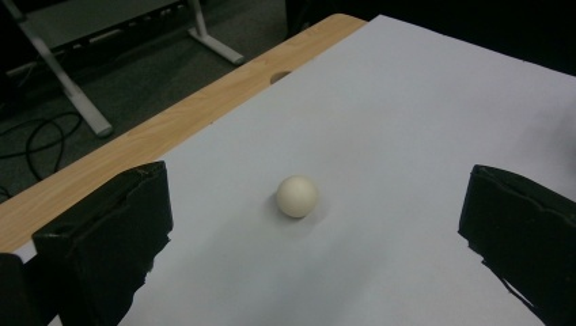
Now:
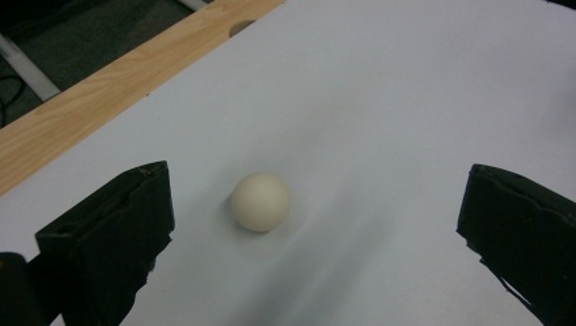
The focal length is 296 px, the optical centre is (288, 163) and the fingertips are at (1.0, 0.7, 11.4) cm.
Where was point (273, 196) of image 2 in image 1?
[305, 192]
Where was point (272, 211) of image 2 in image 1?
[305, 202]
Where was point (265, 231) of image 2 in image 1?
[299, 217]
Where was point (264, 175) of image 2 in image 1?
[299, 177]
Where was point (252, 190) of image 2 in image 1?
[291, 186]
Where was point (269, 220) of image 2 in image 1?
[303, 208]
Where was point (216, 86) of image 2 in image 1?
[262, 118]
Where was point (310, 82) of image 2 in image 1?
[335, 117]
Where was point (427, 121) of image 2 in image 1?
[431, 146]
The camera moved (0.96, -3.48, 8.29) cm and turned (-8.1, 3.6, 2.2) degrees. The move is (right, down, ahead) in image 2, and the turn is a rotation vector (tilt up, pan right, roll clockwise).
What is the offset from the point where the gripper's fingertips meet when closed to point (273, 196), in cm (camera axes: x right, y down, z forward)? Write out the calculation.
Match in image 1: (305, 192)
Lens distortion: small
With the camera's turn undone = (305, 192) rotated by (8.1, -3.6, -2.2) degrees = (287, 150)
Disparity in y = 150 − 196 = -46 px
Pixels from centre = 150 − 163 = -13 px
Depth = (focal length × move down − pixels from centre × move ahead) ÷ disparity = (296 × (-3.48) − (-13) × 8.29) ÷ (-46) = (-1030.08 − (-107.77)) ÷ (-46) = -922.31 ÷ (-46) = 20.1 cm
Right of the camera = (x − centre x) × depth ÷ focal length = (273 − 288) × 20.1 ÷ 296 = -1.0 cm
Down from the camera = (y − centre y) × depth ÷ focal length = (196 − 163) × 20.1 ÷ 296 = 2.2 cm
Offset = (right, down, depth) − fingertips = (-1.0, 2.2, 20.1) − (1.0, 0.7, 11.4) = (-2.0, 1.5, 8.7) cm
Between the fingers? no
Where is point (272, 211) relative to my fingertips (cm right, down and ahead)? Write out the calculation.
Match in image 1: (305, 202)
Lens distortion: small
With the camera's turn undone = (305, 202) rotated by (8.1, -3.6, -2.2) degrees = (287, 160)
Disparity in y = 160 − 211 = -51 px
Pixels from centre = 160 − 163 = -3 px
Depth = (focal length × move down − pixels from centre × move ahead) ÷ disparity = (296 × (-3.48) − (-3) × 8.29) ÷ (-51) = (-1030.08 − (-24.87)) ÷ (-51) = -1005.21 ÷ (-51) = 19.7 cm
Right of the camera = (x − centre x) × depth ÷ focal length = (272 − 288) × 19.7 ÷ 296 = -1.1 cm
Down from the camera = (y − centre y) × depth ÷ focal length = (211 − 163) × 19.7 ÷ 296 = 3.2 cm
Offset = (right, down, depth) − fingertips = (-1.1, 3.2, 19.7) − (1.0, 0.7, 11.4) = (-2.1, 2.5, 8.3) cm
Between the fingers? no
